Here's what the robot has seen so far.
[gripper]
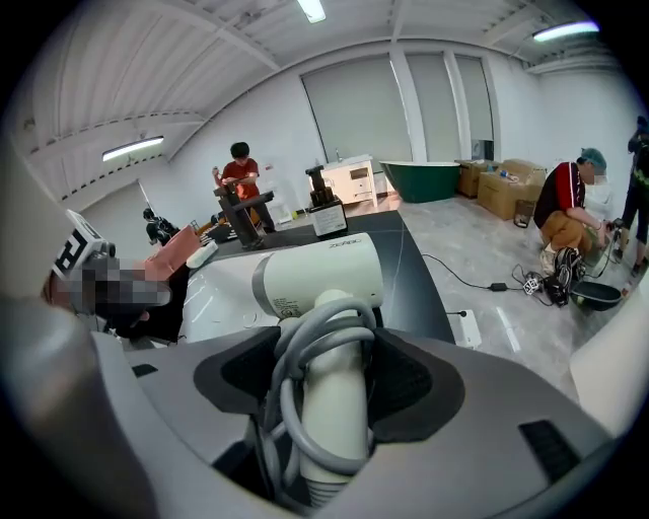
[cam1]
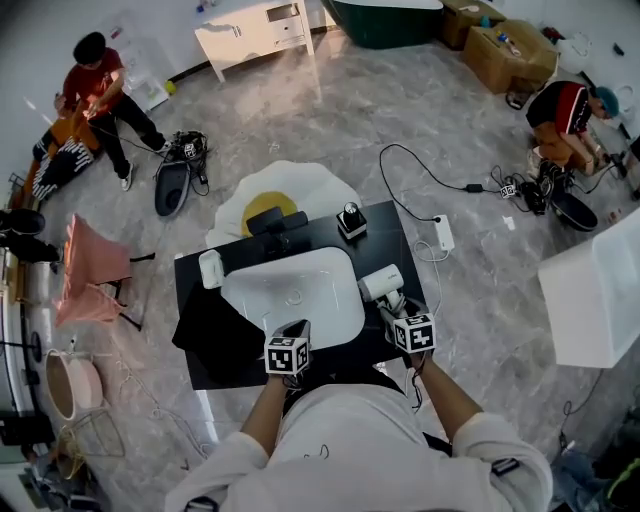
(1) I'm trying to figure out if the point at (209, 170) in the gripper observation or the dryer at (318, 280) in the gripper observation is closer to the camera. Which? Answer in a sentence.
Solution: When the point at (209, 170) in the gripper observation and the dryer at (318, 280) in the gripper observation are compared by distance to the camera, the closer is the dryer at (318, 280) in the gripper observation.
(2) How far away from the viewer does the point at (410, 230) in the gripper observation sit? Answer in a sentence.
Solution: The photo places the point at (410, 230) in the gripper observation at a depth of 1.60 m.
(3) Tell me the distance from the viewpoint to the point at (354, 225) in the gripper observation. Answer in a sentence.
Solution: Measured from the camera, the point at (354, 225) in the gripper observation is 0.33 m away.
